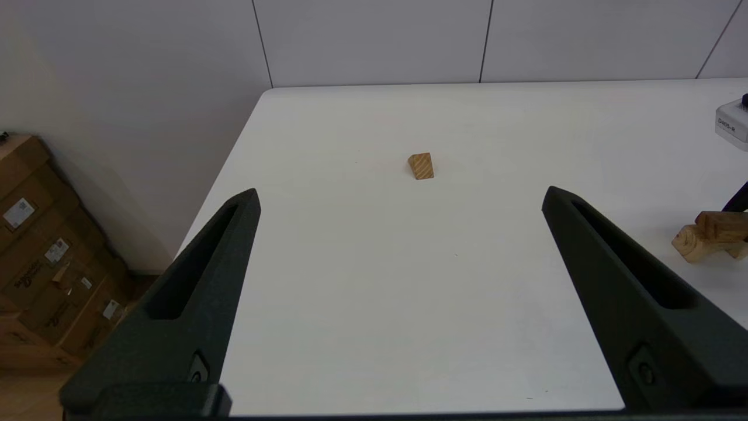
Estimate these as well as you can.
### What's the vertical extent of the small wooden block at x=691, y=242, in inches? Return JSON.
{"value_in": 1.4}

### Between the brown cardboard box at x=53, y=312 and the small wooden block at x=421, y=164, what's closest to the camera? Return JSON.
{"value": "small wooden block"}

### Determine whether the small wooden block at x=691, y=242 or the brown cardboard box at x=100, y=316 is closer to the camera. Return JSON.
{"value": "small wooden block"}

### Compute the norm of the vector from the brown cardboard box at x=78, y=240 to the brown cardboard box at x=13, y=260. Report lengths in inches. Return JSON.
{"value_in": 7.1}

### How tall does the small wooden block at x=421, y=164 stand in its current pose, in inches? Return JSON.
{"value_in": 0.8}

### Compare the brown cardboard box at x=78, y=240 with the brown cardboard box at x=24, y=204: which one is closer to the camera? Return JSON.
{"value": "brown cardboard box at x=24, y=204"}

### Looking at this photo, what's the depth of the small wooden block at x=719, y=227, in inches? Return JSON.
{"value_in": 14.4}

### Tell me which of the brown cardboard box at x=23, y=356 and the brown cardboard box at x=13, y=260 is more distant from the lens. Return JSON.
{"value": "brown cardboard box at x=23, y=356"}

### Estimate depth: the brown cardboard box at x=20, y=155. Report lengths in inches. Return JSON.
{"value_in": 34.2}

